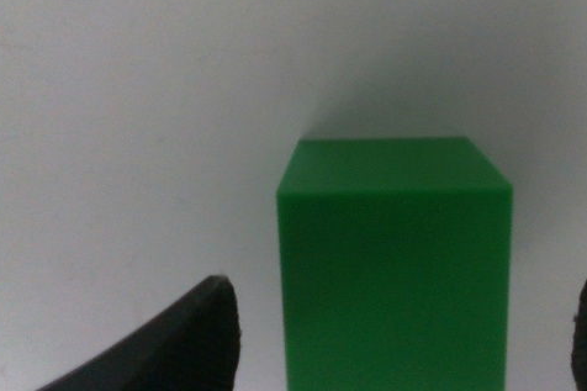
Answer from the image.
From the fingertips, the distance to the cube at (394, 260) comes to 0.016 meters.
